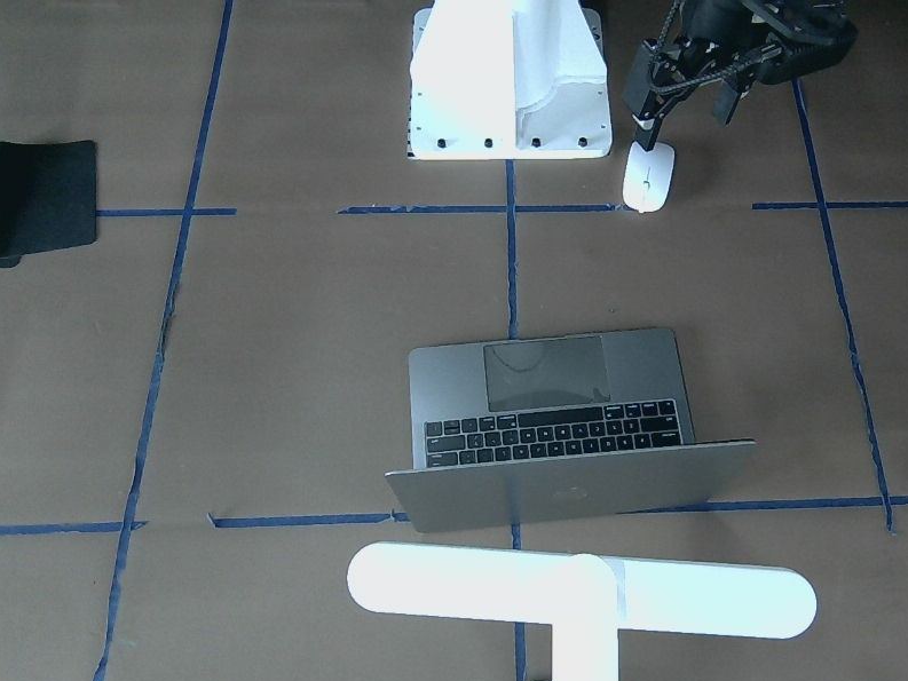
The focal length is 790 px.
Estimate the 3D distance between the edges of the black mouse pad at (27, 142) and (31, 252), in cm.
15.9
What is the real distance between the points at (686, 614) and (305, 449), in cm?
53.4
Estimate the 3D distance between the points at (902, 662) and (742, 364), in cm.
35.9
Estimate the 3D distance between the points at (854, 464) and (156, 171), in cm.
92.2
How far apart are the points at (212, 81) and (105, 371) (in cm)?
44.1
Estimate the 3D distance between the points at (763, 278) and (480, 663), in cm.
55.9
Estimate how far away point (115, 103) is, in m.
1.04
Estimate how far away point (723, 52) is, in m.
0.65
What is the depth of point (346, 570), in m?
0.46
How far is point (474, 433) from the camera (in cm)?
85.9
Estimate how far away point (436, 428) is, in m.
0.86
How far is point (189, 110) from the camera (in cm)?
103.9
